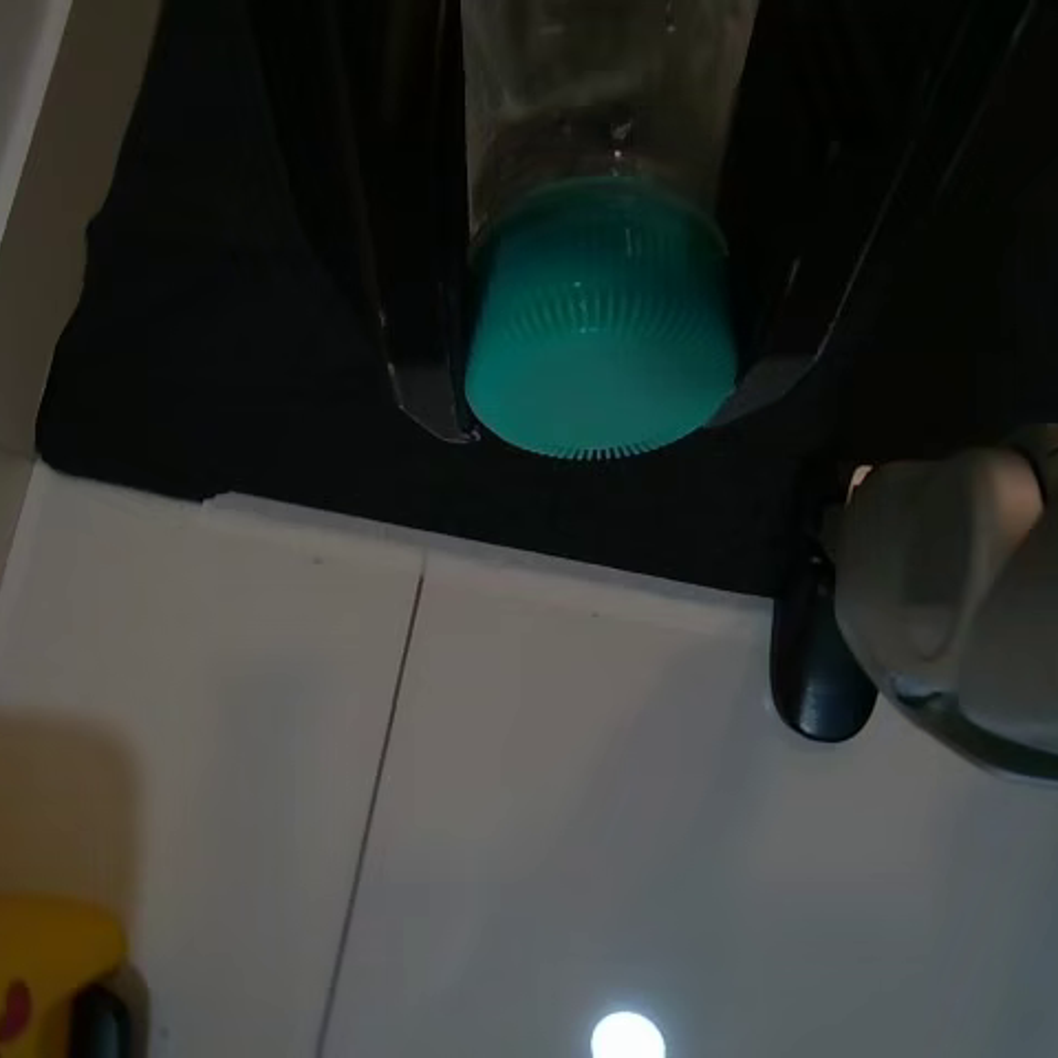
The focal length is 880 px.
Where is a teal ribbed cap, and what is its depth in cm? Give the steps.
Pixel: (605, 342)
Endpoints: (600, 179), (600, 457)
Size in the image = 457 - 179 = 278 px
True size ~ 2.7 cm
Depth = focal length * true size / size in the image = 880 * 2.7 / 278 = 8.5 cm
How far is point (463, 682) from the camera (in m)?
0.57
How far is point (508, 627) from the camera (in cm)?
58.0
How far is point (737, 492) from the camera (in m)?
0.58
